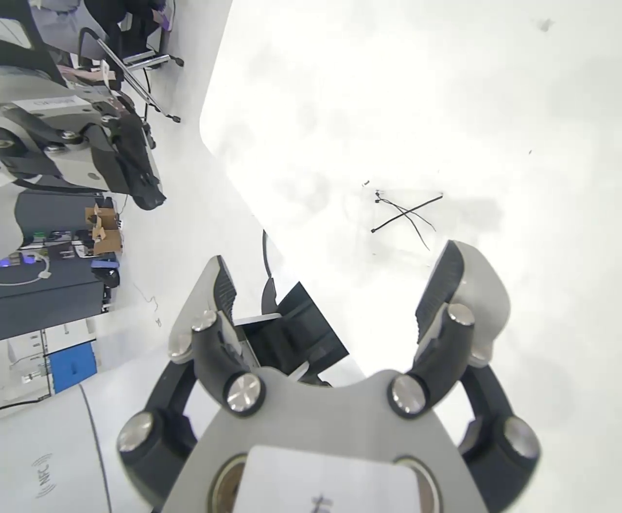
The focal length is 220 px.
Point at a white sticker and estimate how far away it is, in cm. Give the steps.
Location: (282, 480)
Opposite edges: (242, 479), (416, 479)
Apparent size = 416 - 242 = 174 px
Real size ≈ 3.6 cm
Depth = focal length · real size / apparent size = 220 · 3.6 / 174 = 4.6 cm
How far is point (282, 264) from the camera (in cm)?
90.8
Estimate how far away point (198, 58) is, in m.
1.768
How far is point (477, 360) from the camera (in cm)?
7.2
